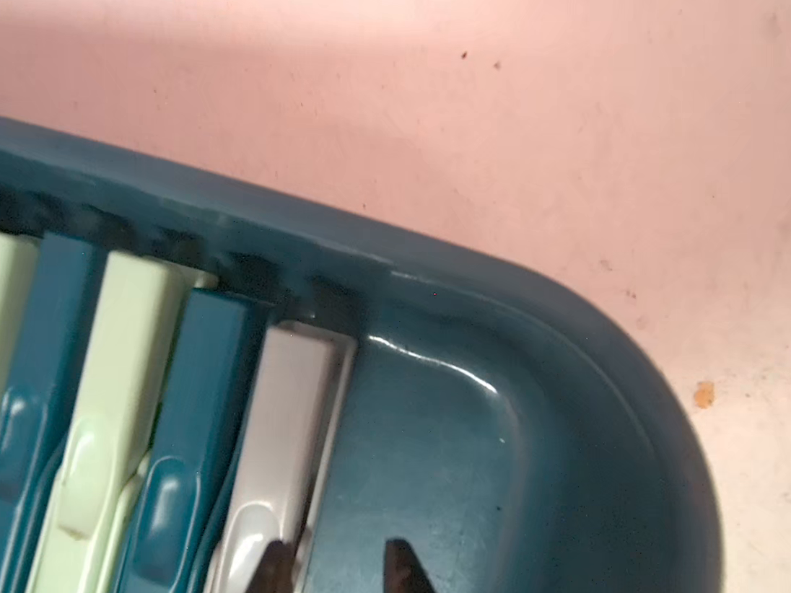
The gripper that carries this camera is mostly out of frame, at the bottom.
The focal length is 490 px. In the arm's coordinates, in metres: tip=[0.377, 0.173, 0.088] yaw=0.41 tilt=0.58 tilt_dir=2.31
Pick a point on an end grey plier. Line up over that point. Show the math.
End grey plier: at (289, 430)
Spot straight below the gripper: (386, 467)
Gap right in the image ≈ -0.025 m
Gap up in the image ≈ 0.015 m
Image right, in the arm's axes = (cos(yaw), sin(yaw)) = (cos(0.41), sin(0.41)) = (0.917, 0.399)
Image up, in the arm's axes = (-sin(yaw), cos(yaw)) = (-0.399, 0.917)
Move = gap right × image right + gap up × image up = -0.025 × (0.917, 0.399) + 0.015 × (-0.399, 0.917) = (-0.029, 0.004) m
Goal = tip + move = (0.377, 0.173) + (-0.029, 0.004) = (0.348, 0.177) m
Length of the move = √((-0.029)² + 0.004²) = 0.029 m
Lined up before moving (within 0.02 m)? 0.029 ≥ 0.02, so no
